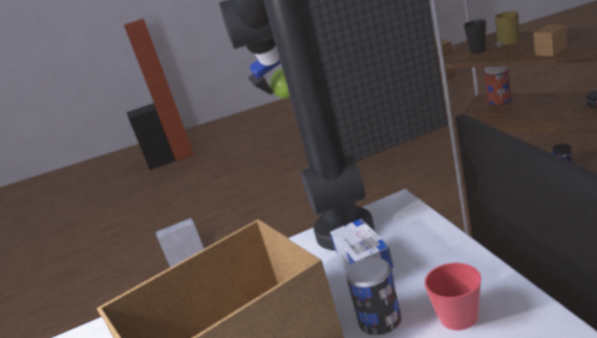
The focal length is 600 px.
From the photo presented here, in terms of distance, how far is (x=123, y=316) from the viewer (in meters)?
0.970

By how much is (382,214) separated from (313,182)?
21.6 cm

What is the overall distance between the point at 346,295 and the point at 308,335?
17.4cm

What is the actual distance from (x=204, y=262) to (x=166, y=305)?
9.3cm

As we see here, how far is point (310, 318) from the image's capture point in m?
0.925

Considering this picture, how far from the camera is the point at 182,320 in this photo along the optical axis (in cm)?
103.1

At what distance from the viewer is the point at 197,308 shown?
104.2 centimetres

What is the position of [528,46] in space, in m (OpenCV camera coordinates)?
(0.765, -0.407, 1.974)

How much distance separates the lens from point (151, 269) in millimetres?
2736

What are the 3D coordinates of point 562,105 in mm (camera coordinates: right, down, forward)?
(921, -221, 2055)

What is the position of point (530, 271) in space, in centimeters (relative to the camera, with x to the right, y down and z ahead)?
(51.3, 22.6, 130.0)

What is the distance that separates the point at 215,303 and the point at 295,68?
1.436 ft

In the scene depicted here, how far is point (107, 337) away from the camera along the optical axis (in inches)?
45.79

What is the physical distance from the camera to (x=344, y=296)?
42.78 inches

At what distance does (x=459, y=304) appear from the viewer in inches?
35.45

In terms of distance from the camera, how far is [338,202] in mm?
1185

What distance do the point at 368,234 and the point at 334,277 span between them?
114 millimetres
